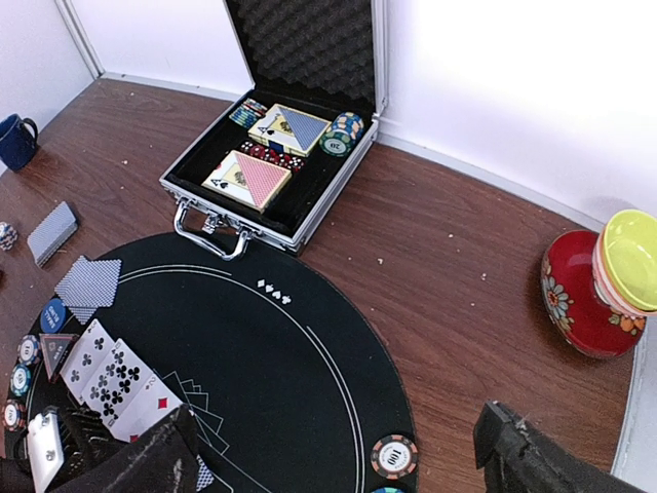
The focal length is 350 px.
Input: Project the fingertip-to-card at column 94, row 344 vector onto the approach axis: how long is it?
Output: around 18.1 cm
Input: Do you know how far the fingertips are from the silver case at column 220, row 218?
Output: around 31.5 cm
Input: Can you confirm the card at column 94, row 344 lies to the right of the end effector?
Output: no
